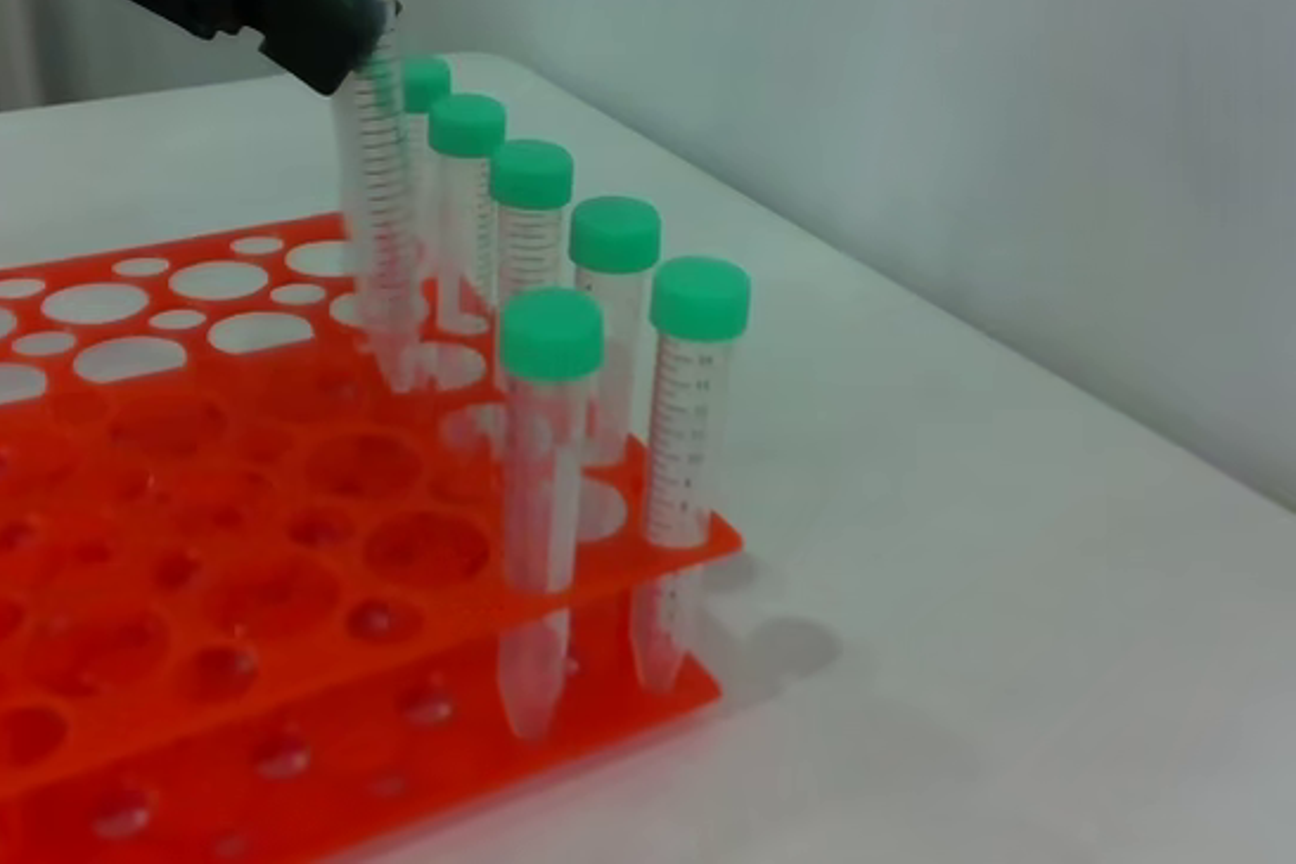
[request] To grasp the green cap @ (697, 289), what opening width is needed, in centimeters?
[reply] 2.1
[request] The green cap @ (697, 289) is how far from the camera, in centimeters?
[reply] 30.8
